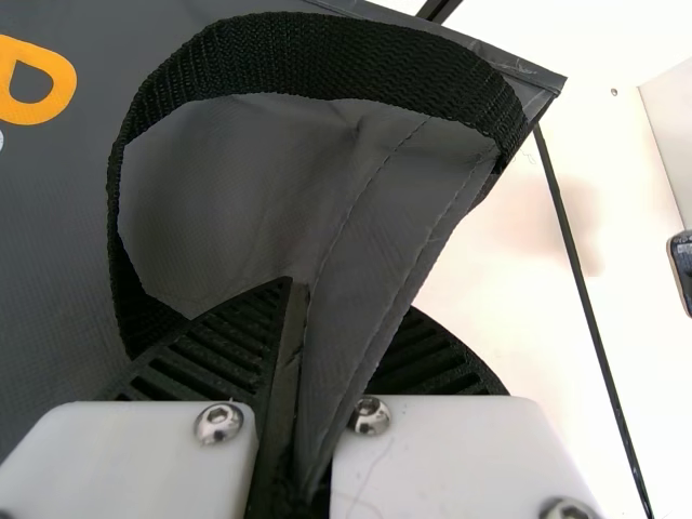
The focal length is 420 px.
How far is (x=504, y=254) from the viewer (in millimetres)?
486

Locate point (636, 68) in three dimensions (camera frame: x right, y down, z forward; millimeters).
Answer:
(464, -294, 667)

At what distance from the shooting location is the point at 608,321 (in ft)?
1.78

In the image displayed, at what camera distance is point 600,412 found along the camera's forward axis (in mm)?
494

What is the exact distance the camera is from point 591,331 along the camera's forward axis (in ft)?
1.71

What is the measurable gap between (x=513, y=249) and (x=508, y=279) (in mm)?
39

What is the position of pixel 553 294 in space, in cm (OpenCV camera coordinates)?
(24.9, 5.0, 50.5)

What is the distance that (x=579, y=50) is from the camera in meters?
0.58

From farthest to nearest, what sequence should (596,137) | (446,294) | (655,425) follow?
(596,137) → (655,425) → (446,294)

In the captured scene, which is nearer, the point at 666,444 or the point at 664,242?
the point at 666,444

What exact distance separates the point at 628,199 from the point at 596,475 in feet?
1.30

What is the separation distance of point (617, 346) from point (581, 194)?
208mm

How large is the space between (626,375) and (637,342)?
5.6 centimetres

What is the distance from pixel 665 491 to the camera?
511mm

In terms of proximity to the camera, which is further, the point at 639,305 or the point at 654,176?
the point at 654,176

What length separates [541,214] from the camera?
0.53m

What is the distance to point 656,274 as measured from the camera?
0.62m

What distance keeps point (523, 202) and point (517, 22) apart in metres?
0.22

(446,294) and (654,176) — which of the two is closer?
(446,294)

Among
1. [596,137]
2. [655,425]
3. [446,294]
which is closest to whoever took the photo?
[446,294]

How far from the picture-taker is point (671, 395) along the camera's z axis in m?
0.57

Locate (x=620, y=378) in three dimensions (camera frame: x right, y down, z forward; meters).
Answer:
(0.344, 0.158, 0.524)

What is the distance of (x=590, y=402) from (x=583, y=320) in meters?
0.10
